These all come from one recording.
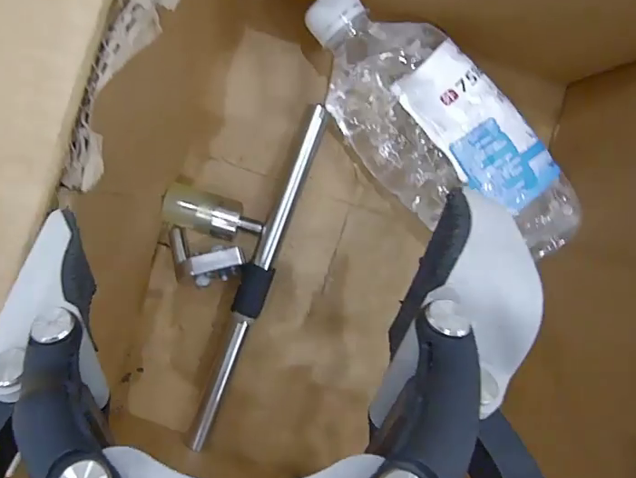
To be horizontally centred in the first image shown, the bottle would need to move left.
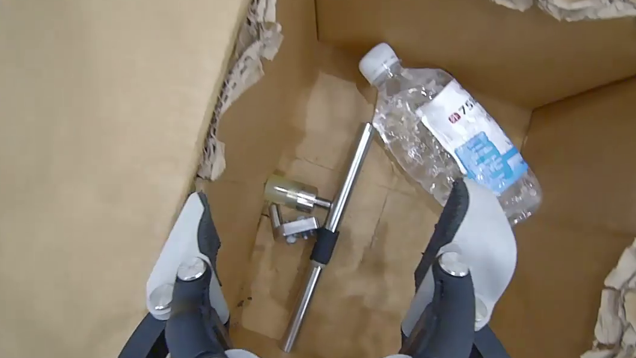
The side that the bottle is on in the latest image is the right.
